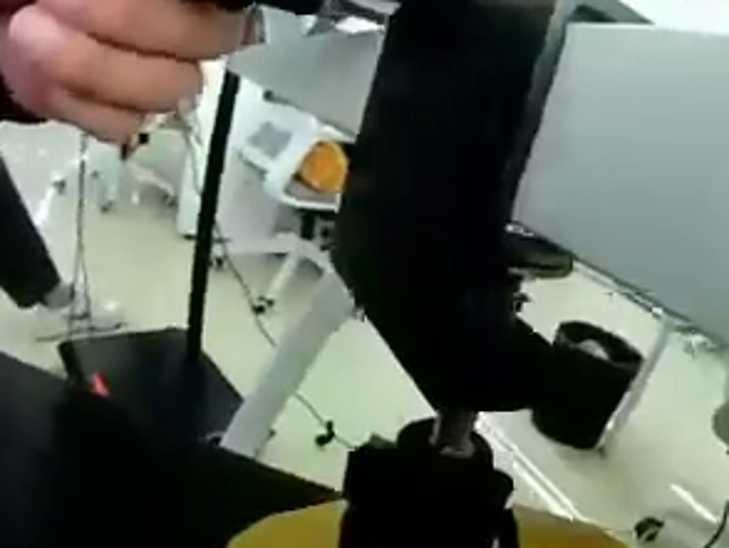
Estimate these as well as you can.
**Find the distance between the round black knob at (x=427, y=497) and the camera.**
The round black knob at (x=427, y=497) sits about 10cm away.

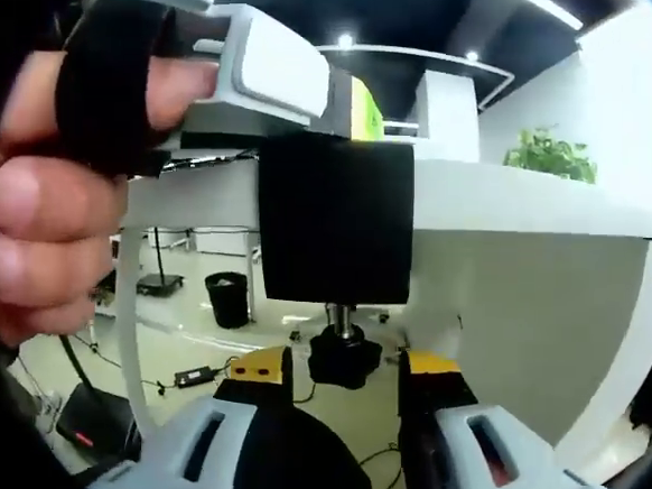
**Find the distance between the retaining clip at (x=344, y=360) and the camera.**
The retaining clip at (x=344, y=360) sits about 10cm away.

